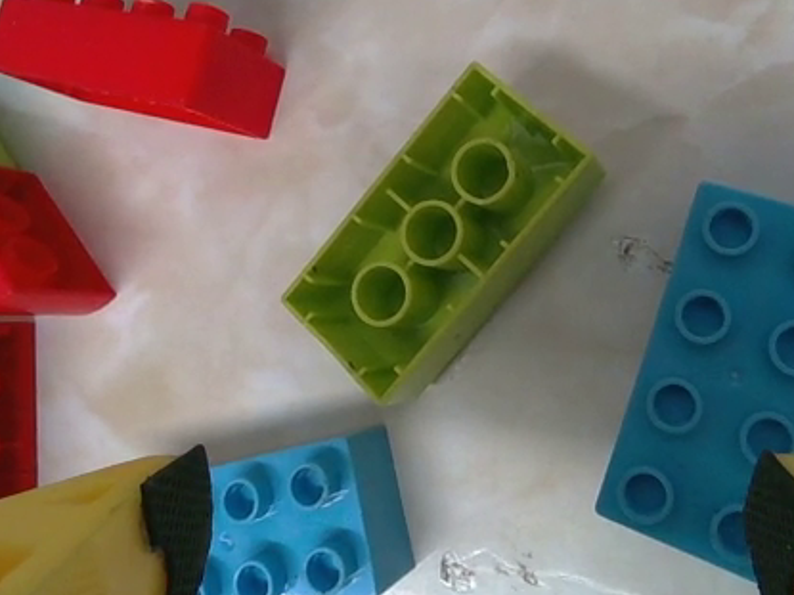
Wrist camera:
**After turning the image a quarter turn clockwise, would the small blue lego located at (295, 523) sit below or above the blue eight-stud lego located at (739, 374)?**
above

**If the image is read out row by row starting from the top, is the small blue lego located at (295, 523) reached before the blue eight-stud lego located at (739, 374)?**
no

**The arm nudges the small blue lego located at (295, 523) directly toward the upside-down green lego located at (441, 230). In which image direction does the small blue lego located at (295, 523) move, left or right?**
right

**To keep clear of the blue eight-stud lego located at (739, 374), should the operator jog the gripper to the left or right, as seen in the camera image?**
left

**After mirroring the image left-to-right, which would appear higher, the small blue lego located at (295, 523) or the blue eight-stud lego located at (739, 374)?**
the blue eight-stud lego

